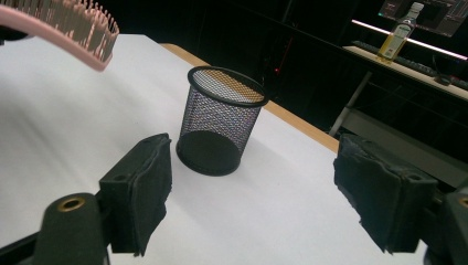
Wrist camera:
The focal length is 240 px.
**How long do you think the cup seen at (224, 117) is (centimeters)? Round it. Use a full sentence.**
The physical length of the cup seen at (224, 117) comes to roughly 13 centimetres.

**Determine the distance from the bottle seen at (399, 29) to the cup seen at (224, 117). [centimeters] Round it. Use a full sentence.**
The 3D distance between the bottle seen at (399, 29) and the cup seen at (224, 117) comes to 115 centimetres.

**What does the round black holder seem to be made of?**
Metal mesh

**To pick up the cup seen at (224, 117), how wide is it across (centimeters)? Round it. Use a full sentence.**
The span of the cup seen at (224, 117) from edge to edge is 8 centimetres.

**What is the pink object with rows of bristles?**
It looks like a hairbrush.

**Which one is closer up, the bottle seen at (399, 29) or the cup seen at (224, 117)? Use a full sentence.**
From the camera's viewpoint, the closer of the bottle seen at (399, 29) and the cup seen at (224, 117) is the cup.

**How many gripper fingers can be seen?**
Two

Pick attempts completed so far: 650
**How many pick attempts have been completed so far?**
So far, 650 pick attempts have been completed.

